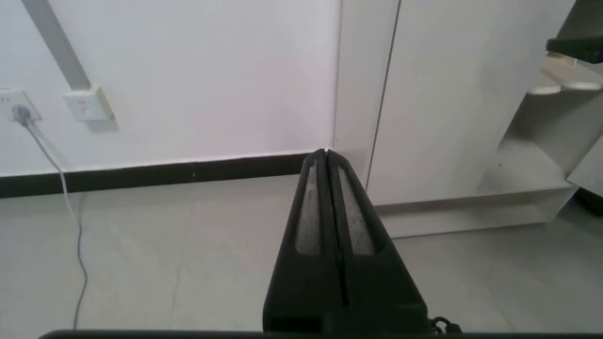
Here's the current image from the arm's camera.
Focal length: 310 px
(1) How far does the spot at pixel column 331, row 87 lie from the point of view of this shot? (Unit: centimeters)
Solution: around 67.3 cm
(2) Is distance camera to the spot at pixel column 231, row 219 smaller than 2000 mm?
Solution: yes
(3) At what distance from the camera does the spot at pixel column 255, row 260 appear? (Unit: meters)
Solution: around 0.644 m
